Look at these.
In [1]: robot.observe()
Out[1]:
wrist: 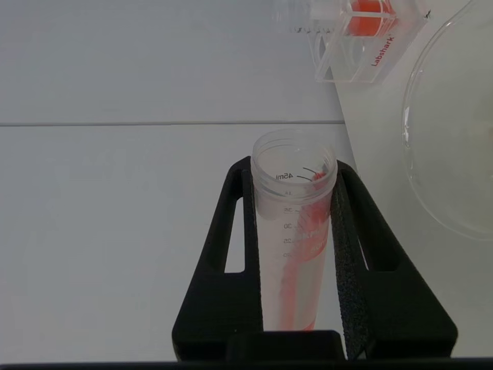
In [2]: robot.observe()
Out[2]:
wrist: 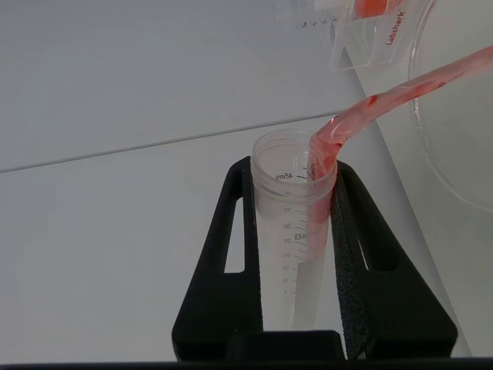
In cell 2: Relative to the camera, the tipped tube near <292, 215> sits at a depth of 11.8cm.
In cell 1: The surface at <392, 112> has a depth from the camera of 34.1cm.
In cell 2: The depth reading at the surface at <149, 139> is 42.6cm.
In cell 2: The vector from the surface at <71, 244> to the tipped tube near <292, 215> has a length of 34.2cm.
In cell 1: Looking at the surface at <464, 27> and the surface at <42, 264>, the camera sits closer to the surface at <464, 27>.
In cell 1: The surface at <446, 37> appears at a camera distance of 12.2cm.
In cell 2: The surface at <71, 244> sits 38.1cm from the camera.
